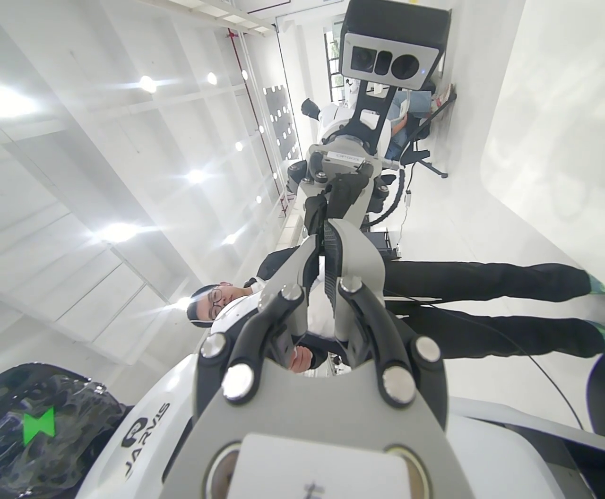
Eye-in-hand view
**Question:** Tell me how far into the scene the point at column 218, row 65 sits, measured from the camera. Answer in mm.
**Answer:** 5204 millimetres

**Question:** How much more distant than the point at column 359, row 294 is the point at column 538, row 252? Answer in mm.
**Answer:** 1032 millimetres

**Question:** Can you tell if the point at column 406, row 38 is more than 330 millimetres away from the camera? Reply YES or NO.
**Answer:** NO

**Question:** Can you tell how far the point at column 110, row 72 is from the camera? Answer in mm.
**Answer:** 3554 millimetres

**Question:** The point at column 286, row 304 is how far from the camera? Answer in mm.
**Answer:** 81 millimetres

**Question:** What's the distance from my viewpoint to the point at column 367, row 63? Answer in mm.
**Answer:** 148 millimetres

